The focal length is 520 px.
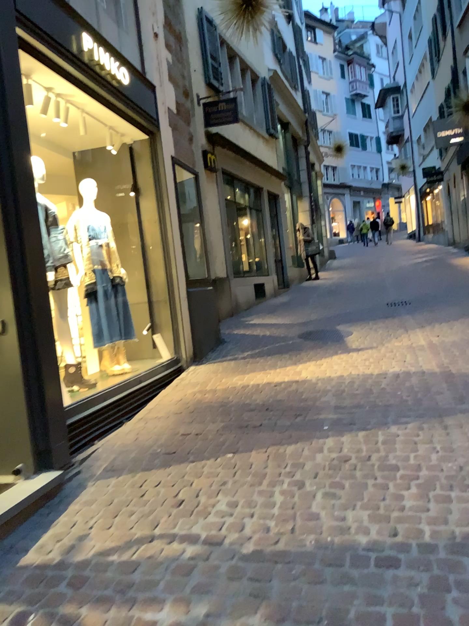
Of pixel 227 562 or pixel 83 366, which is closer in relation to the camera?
pixel 227 562

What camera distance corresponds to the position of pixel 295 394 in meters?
4.30

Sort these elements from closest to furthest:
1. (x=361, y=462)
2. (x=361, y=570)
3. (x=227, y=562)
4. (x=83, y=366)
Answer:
(x=361, y=570)
(x=227, y=562)
(x=361, y=462)
(x=83, y=366)

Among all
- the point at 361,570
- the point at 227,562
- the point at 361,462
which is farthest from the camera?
the point at 361,462

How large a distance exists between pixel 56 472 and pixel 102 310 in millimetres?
2108

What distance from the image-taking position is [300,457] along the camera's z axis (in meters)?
3.08

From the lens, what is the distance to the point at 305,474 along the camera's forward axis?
2.86 m

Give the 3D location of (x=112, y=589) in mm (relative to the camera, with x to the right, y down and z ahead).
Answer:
(-472, 1102, 2020)

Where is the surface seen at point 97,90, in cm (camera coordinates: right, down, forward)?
(-118, -188, 452)

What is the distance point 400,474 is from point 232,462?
3.19ft

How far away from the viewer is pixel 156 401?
14.6 feet

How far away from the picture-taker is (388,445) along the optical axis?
309 cm

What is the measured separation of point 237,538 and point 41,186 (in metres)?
2.95

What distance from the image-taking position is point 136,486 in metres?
2.93

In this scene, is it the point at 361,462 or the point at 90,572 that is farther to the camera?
the point at 361,462

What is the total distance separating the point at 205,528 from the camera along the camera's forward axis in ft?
7.91

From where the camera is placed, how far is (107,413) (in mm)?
4020

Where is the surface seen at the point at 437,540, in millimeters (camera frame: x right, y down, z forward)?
(834, 958, 2121)

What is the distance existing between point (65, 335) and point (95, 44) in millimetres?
2494

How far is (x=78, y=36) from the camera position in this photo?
13.2 feet

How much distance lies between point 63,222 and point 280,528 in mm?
3038

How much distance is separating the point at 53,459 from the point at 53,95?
2838 mm

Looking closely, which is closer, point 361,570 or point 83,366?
point 361,570
